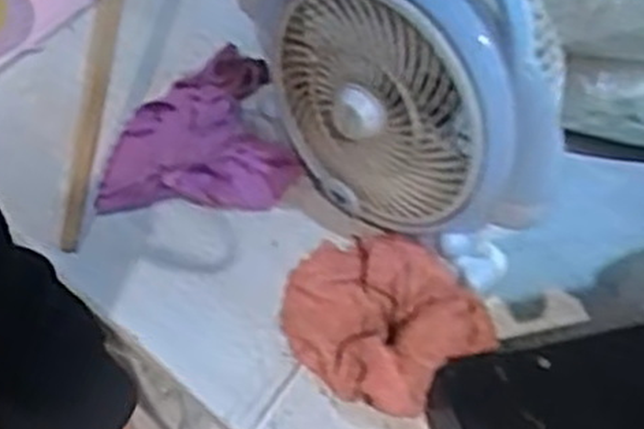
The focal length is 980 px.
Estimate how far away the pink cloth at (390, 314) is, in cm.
69.5
